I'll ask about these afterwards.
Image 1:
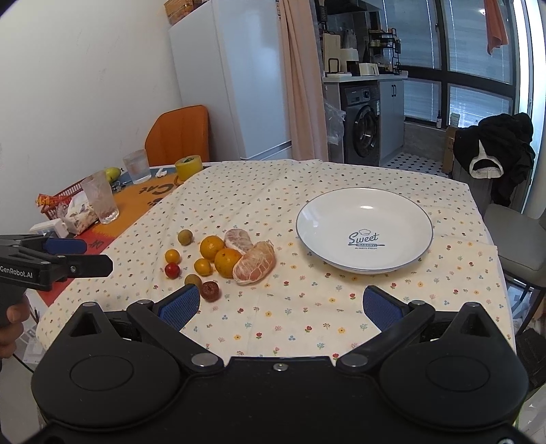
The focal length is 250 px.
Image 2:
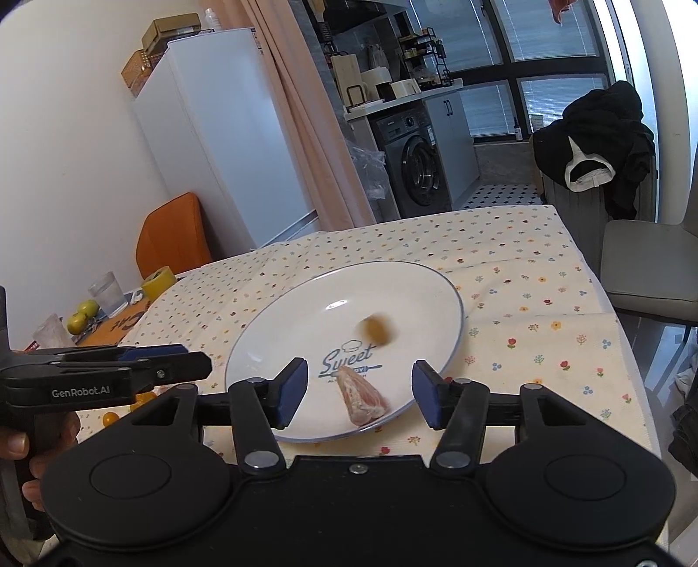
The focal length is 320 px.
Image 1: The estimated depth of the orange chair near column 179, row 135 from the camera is one thousand two hundred forty-three millimetres.
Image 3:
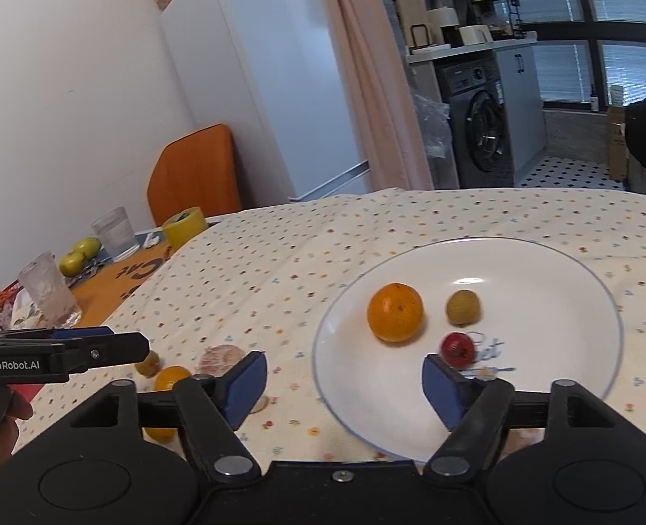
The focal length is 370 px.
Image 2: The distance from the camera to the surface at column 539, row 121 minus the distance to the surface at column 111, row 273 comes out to one thousand three hundred twenty-nine millimetres.
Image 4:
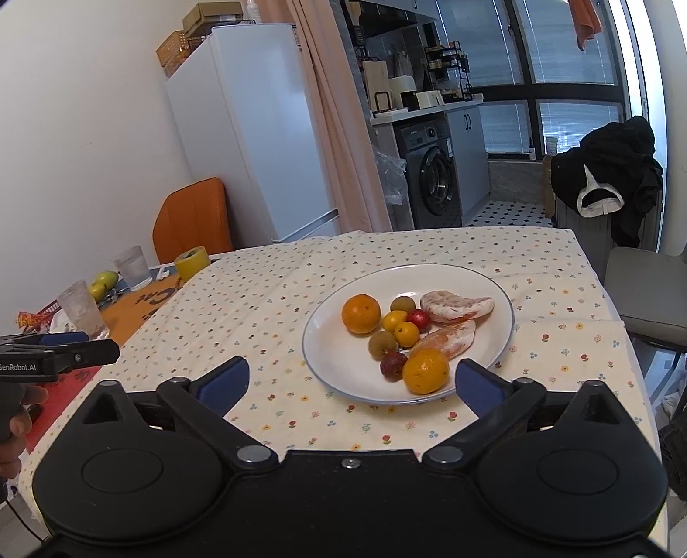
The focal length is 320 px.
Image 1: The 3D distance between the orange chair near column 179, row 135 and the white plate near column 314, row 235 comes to one thousand one hundred sixty-five millimetres.
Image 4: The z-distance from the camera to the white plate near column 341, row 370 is three hundred four millimetres.
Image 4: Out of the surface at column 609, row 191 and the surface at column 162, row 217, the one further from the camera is the surface at column 162, row 217.
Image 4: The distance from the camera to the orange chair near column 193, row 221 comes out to one thousand two hundred fifty-nine millimetres.
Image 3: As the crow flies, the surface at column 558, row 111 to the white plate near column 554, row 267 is two thousand five hundred forty-six millimetres.
